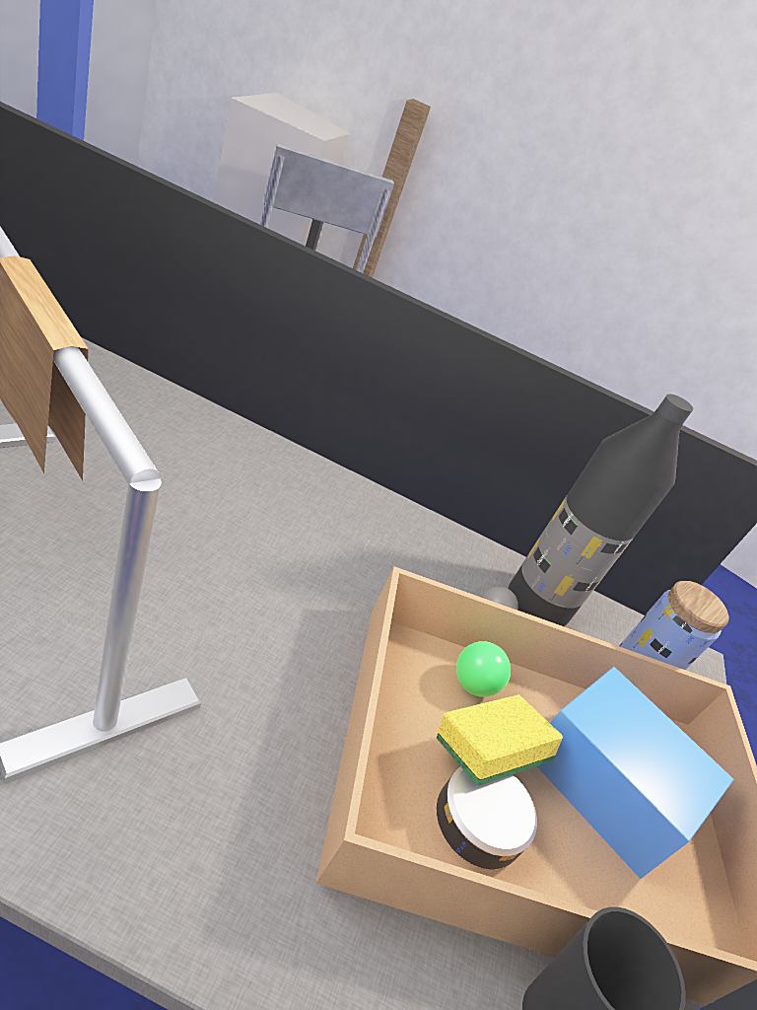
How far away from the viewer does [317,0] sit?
9.927 feet

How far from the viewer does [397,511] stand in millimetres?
946

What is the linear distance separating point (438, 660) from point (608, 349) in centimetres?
241.7

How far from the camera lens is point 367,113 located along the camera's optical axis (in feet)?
10.129

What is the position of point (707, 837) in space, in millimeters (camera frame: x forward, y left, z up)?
(706, -330, -334)

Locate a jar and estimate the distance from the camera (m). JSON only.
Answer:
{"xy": [679, 625], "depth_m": 0.749}

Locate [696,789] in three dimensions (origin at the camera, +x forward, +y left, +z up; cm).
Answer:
(64.5, -29.2, -26.1)

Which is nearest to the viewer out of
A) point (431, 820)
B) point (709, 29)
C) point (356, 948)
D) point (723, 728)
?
point (356, 948)

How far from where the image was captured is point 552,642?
0.770m

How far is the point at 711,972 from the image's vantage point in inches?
21.56

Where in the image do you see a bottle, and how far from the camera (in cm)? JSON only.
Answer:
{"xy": [601, 514], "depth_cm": 76.2}

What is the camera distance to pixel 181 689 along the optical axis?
2.052 ft

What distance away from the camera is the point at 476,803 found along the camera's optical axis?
0.608 m

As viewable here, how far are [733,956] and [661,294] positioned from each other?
256.3cm

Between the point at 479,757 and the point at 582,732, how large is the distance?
4.37 inches

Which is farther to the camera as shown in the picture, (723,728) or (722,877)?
(723,728)

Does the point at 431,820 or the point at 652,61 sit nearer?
the point at 431,820

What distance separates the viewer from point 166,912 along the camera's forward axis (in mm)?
502

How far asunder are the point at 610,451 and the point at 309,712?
409 mm
